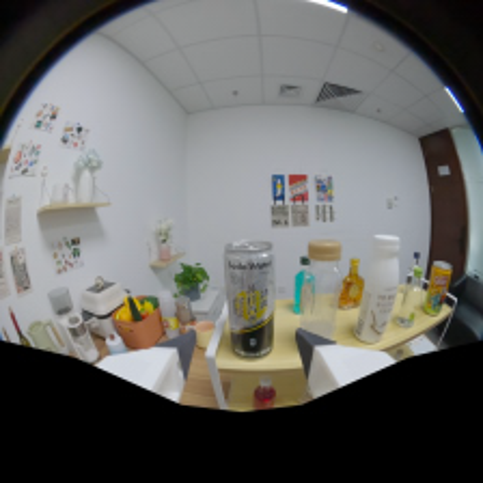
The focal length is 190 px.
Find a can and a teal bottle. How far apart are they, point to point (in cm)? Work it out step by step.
Can: at (249, 298), depth: about 18.6 cm
Teal bottle: at (305, 285), depth: about 20.2 cm
Difference in the image plane: about 6.5 cm
Depth difference = 20.2 - 18.6 = 1.6 cm
Distance = sqrt(difference in the image plane^2 + depth difference^2) = sqrt(6.5^2 + 1.6^2) = 6.7 cm
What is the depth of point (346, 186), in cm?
182.4
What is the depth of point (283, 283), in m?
2.079
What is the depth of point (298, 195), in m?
1.898
